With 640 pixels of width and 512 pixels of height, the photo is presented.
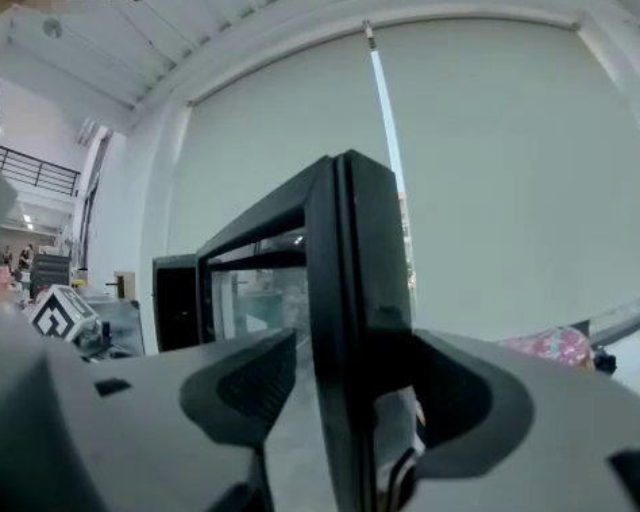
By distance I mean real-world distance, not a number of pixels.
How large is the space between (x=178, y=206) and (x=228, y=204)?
617 millimetres

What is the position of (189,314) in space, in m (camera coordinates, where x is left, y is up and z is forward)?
(0.421, -0.192, 0.617)

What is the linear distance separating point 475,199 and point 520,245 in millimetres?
276

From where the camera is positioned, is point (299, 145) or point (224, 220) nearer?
point (299, 145)

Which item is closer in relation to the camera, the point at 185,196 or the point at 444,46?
the point at 444,46

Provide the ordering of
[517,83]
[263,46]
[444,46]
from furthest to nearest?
[263,46], [444,46], [517,83]

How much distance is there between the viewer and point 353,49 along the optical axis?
0.905 m

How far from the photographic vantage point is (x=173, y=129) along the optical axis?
1473 millimetres

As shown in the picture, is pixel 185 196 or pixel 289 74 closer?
pixel 289 74

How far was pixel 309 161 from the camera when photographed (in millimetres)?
994

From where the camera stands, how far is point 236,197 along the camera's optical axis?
1191 millimetres

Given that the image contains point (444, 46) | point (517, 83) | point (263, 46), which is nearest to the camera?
point (517, 83)

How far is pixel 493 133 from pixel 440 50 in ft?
2.087

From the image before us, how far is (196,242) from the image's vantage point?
1.341 m

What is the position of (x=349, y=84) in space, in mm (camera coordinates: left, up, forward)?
(-135, 973, 913)

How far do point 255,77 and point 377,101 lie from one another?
106.2 cm

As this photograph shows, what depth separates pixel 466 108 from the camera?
2.169 feet

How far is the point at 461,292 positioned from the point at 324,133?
1015mm

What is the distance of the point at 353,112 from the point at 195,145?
52.97 inches

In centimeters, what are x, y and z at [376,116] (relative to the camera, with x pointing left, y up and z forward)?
(-26.5, 69.7, 85.1)

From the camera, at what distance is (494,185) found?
0.634 m

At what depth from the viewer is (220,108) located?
135.1 centimetres

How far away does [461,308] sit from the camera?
70.5 cm
